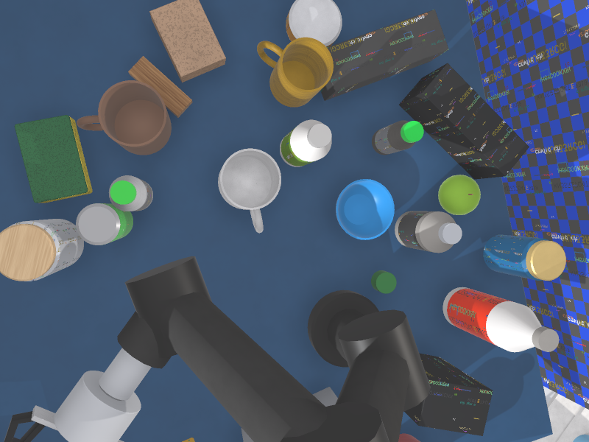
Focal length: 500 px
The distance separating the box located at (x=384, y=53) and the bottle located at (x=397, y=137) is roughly 0.13 m.
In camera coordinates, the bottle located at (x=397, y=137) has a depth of 0.73 m.
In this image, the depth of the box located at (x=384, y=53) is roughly 0.76 m.
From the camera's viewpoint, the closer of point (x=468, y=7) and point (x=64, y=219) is point (x=64, y=219).
